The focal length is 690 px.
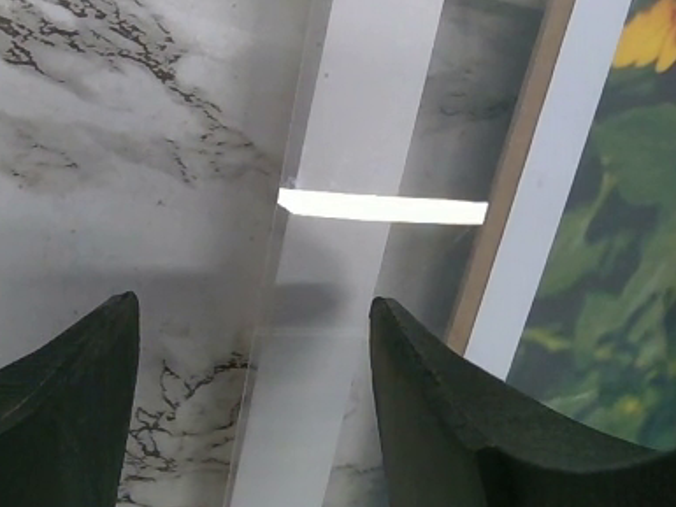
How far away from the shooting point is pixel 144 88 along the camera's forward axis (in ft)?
0.491

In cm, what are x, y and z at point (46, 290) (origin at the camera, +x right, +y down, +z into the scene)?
(-6.6, 0.8, 15.1)

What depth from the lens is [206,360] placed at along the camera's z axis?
6.74 inches

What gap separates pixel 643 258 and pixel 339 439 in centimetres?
9.7

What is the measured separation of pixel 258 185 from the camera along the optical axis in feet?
0.545

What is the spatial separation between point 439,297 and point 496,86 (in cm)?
5.6

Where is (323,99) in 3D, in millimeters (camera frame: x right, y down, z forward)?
(-3, -34, 150)

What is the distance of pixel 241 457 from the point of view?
177 millimetres

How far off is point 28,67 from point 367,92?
7.3cm

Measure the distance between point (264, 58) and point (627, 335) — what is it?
0.420ft

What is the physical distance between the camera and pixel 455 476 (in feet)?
0.258

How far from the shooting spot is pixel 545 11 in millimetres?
163

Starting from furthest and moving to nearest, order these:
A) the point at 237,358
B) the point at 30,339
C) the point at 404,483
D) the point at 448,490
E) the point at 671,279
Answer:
the point at 671,279, the point at 237,358, the point at 30,339, the point at 404,483, the point at 448,490

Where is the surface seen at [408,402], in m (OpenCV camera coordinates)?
(0.010, 0.022, 0.105)

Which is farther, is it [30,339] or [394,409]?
[30,339]

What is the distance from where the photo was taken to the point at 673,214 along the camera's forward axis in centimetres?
19.3

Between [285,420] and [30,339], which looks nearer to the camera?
[30,339]

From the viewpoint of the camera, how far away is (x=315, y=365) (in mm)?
177

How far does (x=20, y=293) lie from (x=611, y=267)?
0.493 ft

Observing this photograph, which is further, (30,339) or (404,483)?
(30,339)

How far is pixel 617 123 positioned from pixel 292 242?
0.086 metres

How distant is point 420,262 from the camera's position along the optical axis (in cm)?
18.0

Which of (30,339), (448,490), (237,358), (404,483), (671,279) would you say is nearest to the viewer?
(448,490)
